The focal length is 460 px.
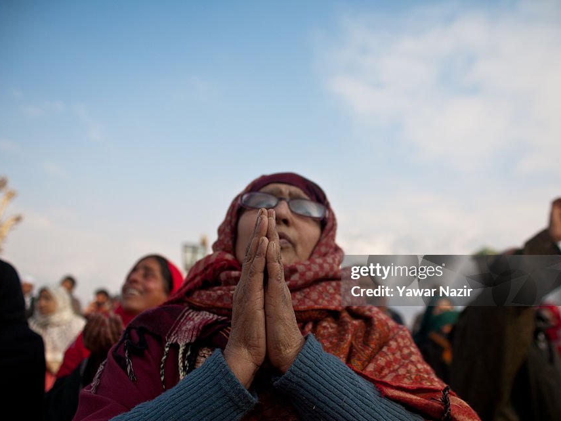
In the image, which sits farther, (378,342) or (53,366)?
(53,366)

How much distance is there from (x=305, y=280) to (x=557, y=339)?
544 centimetres

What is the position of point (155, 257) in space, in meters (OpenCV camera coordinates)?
(-1.11, 0.41, 4.05)

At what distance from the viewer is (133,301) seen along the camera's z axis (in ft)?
12.3

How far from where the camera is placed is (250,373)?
141 centimetres

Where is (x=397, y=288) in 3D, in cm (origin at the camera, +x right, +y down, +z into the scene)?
(53, 36, 211)

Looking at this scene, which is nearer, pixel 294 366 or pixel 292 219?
pixel 294 366

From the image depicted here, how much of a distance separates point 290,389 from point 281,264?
0.38m

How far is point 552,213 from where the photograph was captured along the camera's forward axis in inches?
110

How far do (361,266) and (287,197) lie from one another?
0.48 meters

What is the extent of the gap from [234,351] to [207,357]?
0.20 meters

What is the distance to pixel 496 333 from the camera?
10.3 feet

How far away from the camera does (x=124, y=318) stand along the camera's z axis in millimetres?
3964

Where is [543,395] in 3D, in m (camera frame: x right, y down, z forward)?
(1.77, 1.24, 3.11)

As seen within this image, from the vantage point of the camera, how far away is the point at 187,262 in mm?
10922

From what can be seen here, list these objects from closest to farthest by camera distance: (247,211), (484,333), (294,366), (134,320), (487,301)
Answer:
(294,366) → (134,320) → (247,211) → (487,301) → (484,333)

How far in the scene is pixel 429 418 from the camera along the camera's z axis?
1.60 meters

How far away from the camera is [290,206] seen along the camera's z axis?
214cm

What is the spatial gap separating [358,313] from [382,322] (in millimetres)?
106

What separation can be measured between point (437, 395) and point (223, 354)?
791 millimetres

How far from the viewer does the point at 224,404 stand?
1.35 metres

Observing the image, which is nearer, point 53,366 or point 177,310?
point 177,310

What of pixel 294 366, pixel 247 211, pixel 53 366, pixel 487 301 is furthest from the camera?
pixel 53 366
